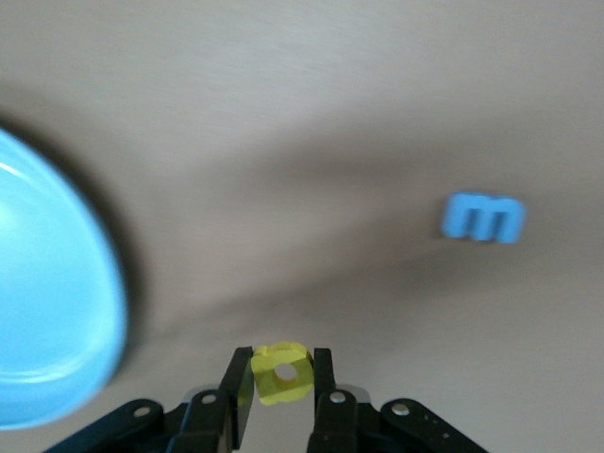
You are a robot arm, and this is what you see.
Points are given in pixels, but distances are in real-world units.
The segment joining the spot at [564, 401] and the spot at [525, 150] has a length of 6.3 inches.
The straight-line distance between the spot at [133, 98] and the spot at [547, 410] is 11.9 inches.
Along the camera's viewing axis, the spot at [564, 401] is 8.9 inches out.
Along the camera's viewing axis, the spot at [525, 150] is 7.2 inches out.
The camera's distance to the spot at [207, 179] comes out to 7.7 inches.
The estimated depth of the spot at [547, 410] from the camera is 9.0 inches.
